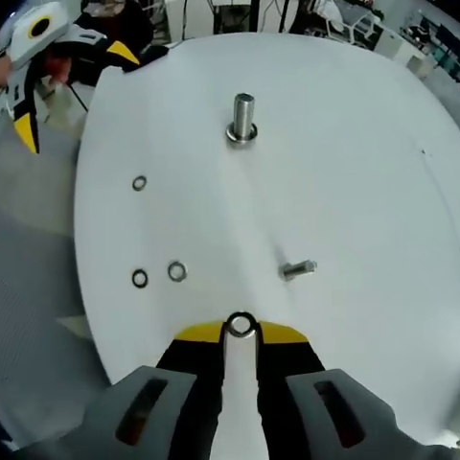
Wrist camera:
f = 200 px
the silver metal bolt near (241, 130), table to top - 0.065 meters.
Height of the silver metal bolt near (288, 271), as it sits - 0.059 meters.
